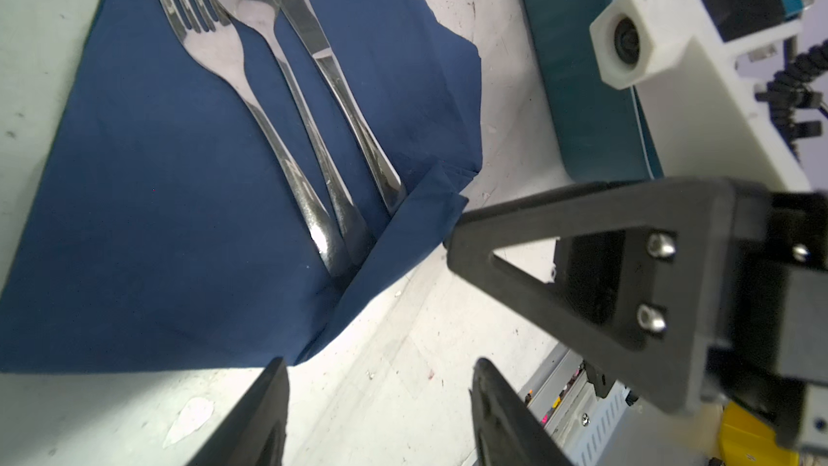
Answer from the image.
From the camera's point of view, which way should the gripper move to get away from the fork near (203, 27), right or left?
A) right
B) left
A) right

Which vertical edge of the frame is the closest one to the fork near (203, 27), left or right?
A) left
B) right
A) left

